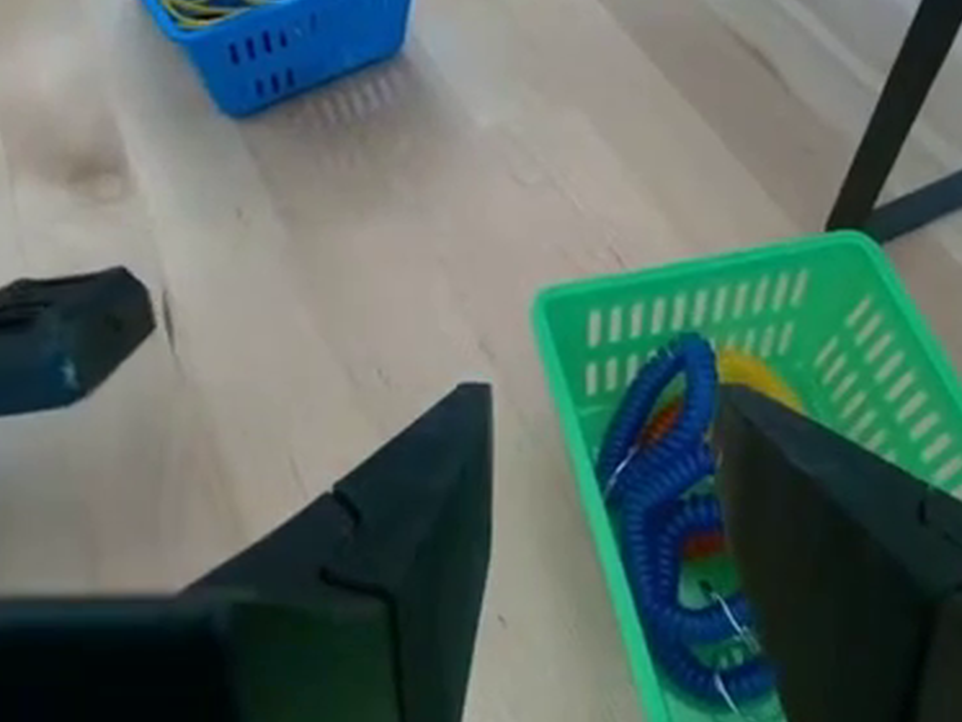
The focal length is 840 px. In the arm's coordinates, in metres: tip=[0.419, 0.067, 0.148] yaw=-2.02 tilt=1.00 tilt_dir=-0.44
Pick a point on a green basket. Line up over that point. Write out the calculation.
Green basket: at (800, 300)
Going straight down, the gripper lands at: (573, 686)
Error right in the image ≈ 0.076 m
Error up in the image ≈ 0.111 m
Image right, in the arm's axes = (cos(yaw), sin(yaw)) = (cos(-2.02), sin(-2.02)) = (-0.434, -0.901)
Image up, in the arm's axes = (-sin(yaw), cos(yaw)) = (0.901, -0.434)
Move = error right · image right + error up · image up = 0.076 · (-0.434, -0.901) + 0.111 · (0.901, -0.434) = (0.067, -0.117) m
Goal = tip + move = (0.419, 0.067) + (0.067, -0.117) = (0.486, -0.050) m
Length of the move = √(0.067² + (-0.117)²) = 0.135 m
Lined up before moving (within 0.02 m)? 0.135 ≥ 0.02, so no
